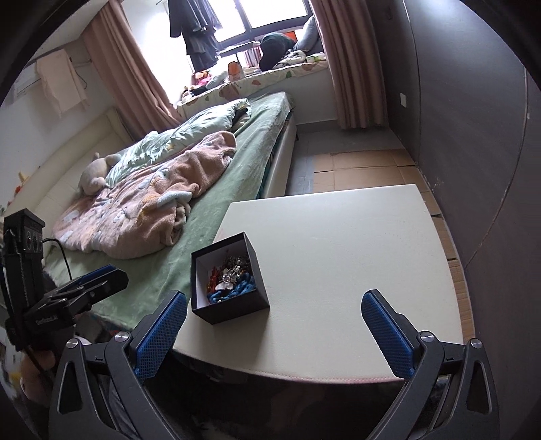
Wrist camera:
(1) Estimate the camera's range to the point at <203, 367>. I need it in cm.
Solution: Close to 37.7 cm.
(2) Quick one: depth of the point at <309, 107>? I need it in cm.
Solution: Around 154.7 cm.
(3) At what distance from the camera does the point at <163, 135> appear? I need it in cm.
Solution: The depth is 111.3 cm.
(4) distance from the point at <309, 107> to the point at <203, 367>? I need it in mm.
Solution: About 1871 mm apart.
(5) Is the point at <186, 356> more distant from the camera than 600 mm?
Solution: no
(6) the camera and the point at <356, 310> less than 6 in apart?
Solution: no
